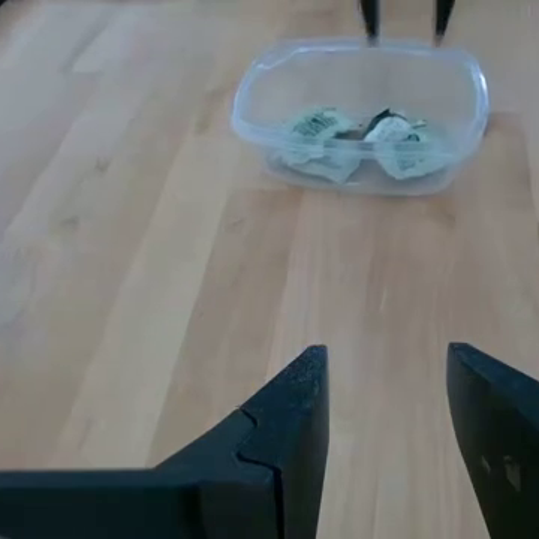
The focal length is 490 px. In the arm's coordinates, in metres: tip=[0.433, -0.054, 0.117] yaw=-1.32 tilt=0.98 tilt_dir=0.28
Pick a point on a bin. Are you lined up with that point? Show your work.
Bin: at (358, 114)
Going straight down, the gripper lands at: (375, 484)
Offset right in the picture ≈ -0.003 m
Offset up in the picture ≈ 0.237 m
Picture right, in the arm's axes = (cos(yaw), sin(yaw)) = (cos(-1.32), sin(-1.32)) = (0.248, -0.969)
Picture up, in the arm's axes = (-sin(yaw), cos(yaw)) = (0.969, 0.248)
Move = offset right × picture right + offset up × picture up = -0.003 × (0.248, -0.969) + 0.237 × (0.969, 0.248) = (0.229, 0.062) m
Target = tip + move = (0.433, -0.054) + (0.229, 0.062) = (0.662, 0.008) m
Length of the move = √(0.229² + 0.062²) = 0.237 m
Lined up (within 0.02 m)? 0.237 ≥ 0.02, so no
